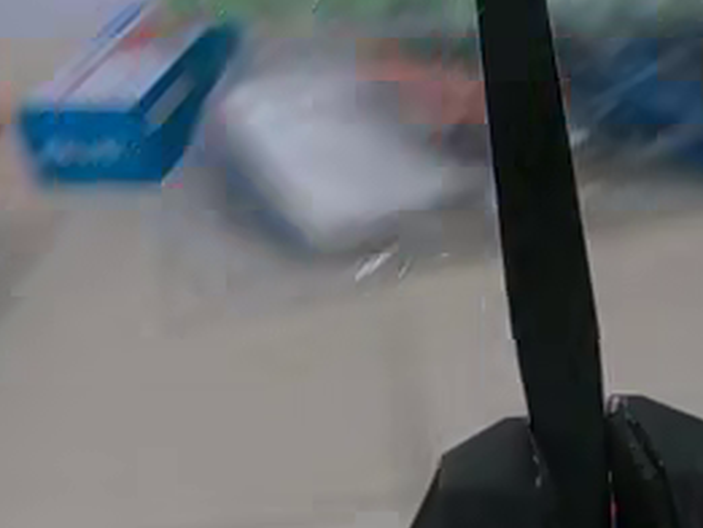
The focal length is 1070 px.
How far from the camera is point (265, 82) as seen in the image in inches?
16.86

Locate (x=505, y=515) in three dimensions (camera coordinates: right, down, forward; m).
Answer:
(0.011, 0.017, 0.071)

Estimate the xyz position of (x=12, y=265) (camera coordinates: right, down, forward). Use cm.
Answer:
(-13.8, 0.1, 45.7)

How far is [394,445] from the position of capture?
0.309m

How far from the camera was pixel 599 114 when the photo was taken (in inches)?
15.60

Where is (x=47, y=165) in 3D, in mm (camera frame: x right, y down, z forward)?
(-127, -41, 471)

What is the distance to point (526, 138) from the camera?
0.098 metres

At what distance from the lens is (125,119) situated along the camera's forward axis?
1.444 ft

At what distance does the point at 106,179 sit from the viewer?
46.0 cm

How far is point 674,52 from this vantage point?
15.59 inches

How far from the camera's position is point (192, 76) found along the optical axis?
1.516ft

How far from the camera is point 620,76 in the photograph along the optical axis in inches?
15.68
